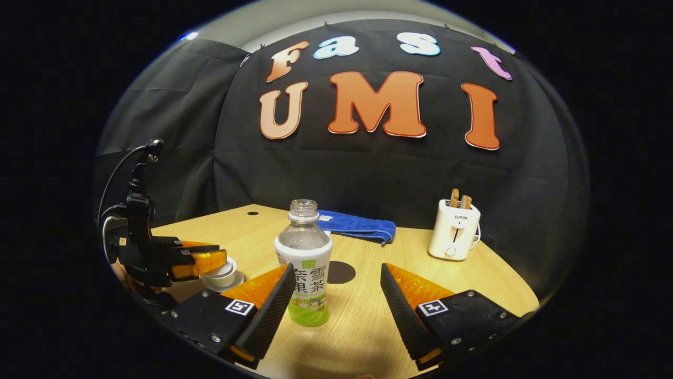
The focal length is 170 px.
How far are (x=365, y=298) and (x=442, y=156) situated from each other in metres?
0.50

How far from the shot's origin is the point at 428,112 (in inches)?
17.13

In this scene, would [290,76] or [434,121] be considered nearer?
[434,121]

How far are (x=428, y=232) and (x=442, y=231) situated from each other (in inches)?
8.45

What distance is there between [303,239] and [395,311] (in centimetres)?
10.3

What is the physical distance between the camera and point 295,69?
568 millimetres

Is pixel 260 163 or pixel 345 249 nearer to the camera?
pixel 345 249

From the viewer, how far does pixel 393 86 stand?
0.45 meters

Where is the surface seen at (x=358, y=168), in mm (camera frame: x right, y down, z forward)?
(72, -103, 583)

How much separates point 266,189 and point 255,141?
0.897ft

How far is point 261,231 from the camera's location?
0.50 meters

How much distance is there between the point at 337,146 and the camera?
586 mm

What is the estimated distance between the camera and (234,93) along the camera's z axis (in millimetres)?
712

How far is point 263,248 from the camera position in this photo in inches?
15.81

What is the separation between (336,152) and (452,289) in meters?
0.59

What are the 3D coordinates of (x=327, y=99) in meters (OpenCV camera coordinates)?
(-0.040, -0.411, 0.551)

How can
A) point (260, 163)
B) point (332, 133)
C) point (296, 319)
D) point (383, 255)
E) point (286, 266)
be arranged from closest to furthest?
point (286, 266), point (296, 319), point (383, 255), point (332, 133), point (260, 163)

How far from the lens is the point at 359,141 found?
0.55m

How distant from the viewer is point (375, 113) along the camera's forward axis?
50.2cm

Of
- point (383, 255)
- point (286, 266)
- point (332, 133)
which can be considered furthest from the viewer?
point (332, 133)

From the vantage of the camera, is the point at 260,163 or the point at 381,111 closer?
the point at 381,111

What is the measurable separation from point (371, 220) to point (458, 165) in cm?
37.1

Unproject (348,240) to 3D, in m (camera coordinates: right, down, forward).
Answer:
(0.031, 0.159, 0.489)
